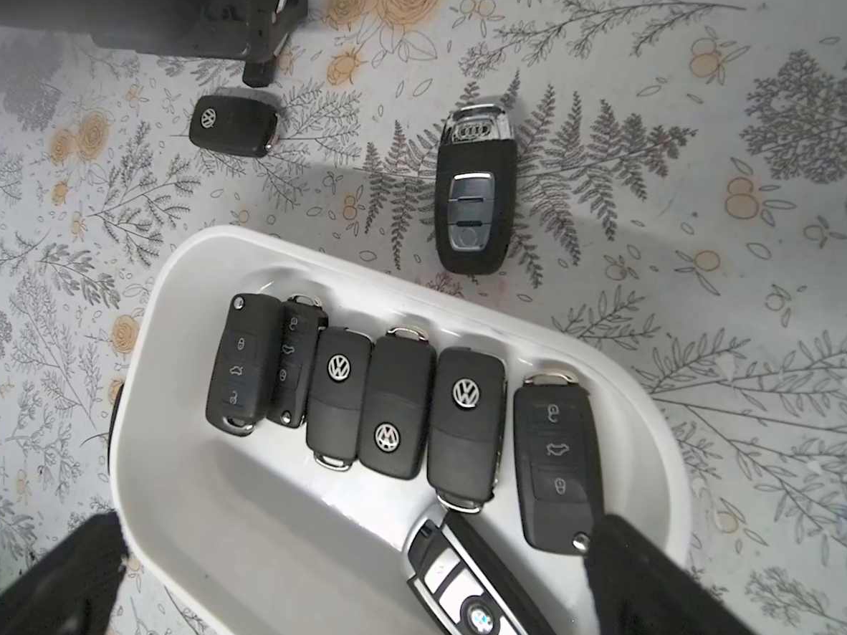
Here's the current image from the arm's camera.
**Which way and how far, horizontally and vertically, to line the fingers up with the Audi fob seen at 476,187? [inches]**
2.3 inches to the right, 0.6 inches up

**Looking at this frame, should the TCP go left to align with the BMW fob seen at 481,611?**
No

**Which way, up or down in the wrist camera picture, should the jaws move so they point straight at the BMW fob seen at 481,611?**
Down

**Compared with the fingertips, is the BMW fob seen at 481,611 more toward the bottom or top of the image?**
Bottom

